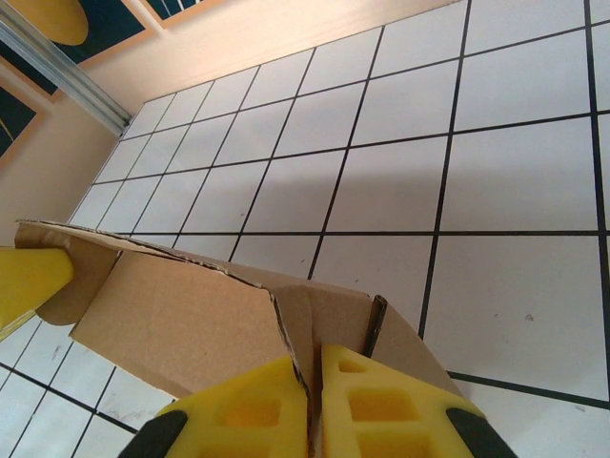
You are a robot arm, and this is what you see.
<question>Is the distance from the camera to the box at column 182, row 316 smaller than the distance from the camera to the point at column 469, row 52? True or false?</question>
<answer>True.</answer>
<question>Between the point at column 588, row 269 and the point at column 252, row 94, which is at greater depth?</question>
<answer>point at column 252, row 94</answer>
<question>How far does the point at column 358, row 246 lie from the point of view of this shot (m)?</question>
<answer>0.312</answer>
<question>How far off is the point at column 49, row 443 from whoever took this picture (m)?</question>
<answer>0.372</answer>
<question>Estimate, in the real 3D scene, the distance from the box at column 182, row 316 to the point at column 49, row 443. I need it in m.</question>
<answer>0.344</answer>
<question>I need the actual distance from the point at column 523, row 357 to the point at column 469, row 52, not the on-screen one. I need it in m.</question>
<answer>0.292</answer>
